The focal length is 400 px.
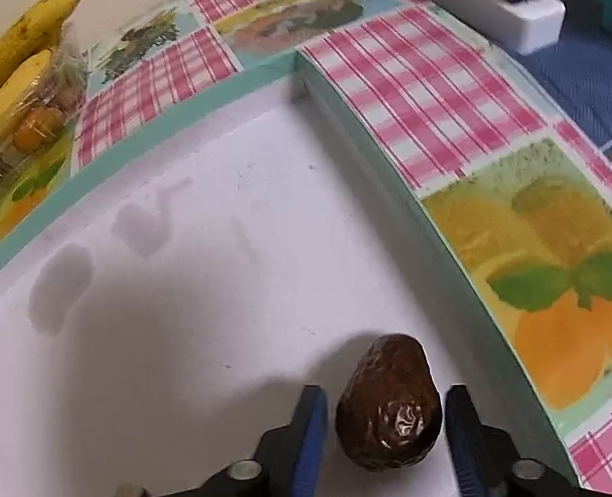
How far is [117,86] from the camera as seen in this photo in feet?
0.92

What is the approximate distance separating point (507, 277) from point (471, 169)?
0.05m

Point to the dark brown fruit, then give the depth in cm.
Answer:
(389, 404), 10.2 cm

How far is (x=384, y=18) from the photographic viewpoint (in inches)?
8.55

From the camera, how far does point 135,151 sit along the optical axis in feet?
0.62

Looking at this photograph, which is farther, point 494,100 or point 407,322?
point 494,100

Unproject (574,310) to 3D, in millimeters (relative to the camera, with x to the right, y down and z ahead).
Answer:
(103, 22, 126)

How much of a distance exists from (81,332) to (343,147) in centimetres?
15.6

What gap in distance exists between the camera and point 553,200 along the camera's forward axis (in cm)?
14.8

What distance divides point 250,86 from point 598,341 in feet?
0.64

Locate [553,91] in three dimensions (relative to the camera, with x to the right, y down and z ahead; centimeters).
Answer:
(13.0, -9.2, 17.4)

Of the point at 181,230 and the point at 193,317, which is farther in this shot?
the point at 181,230

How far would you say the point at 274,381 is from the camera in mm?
141

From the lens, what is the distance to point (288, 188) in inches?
6.93

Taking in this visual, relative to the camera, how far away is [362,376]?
11.4 centimetres

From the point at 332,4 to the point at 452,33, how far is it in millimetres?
93

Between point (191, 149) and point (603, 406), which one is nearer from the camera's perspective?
point (603, 406)

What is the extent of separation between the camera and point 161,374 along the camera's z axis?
154mm
